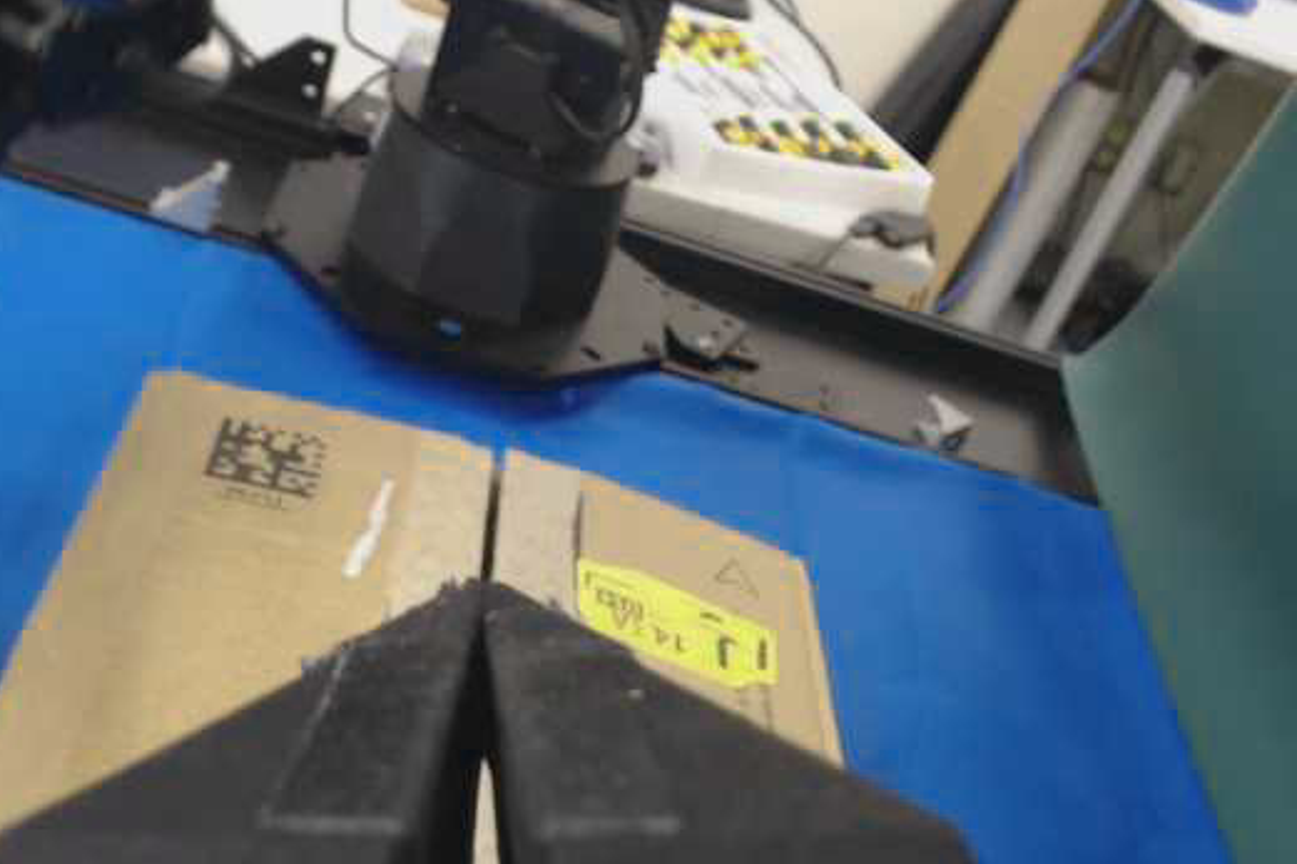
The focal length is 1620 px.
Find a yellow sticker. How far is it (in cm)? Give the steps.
Location: (646, 613)
Edge pixels: (578, 584), (778, 673)
Apparent span = sqrt((778 - 578)^2 + (673 - 584)^2) = 219 px
True span ≈ 6.1 cm
Distance = focal length * true span / apparent span = 1620 * 6.1 / 219 = 45.1 cm
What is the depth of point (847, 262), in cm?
121.7
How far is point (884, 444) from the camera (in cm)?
82.8
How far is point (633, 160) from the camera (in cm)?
77.2
